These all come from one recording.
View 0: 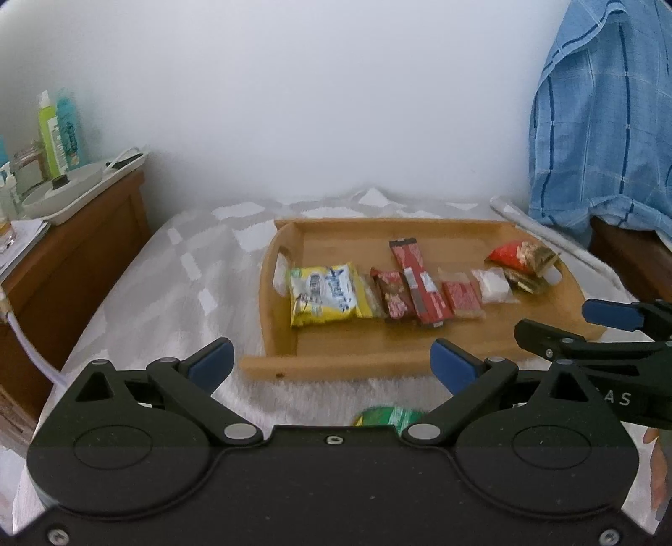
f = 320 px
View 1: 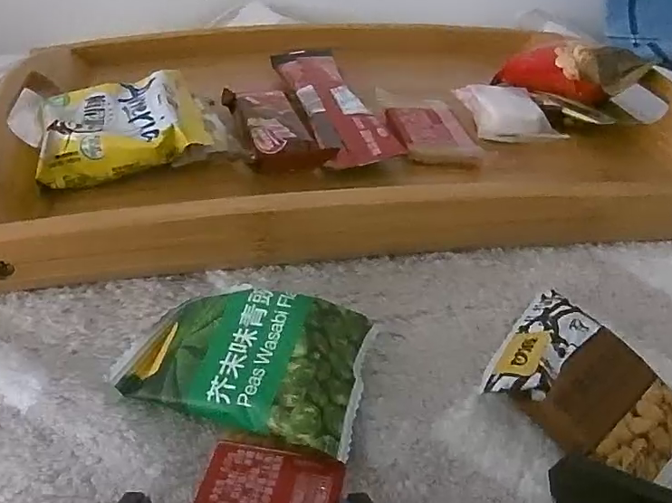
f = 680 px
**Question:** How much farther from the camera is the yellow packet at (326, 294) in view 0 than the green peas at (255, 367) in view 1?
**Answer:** 4.4 inches.

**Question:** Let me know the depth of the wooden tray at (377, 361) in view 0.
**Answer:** 9.1 inches.

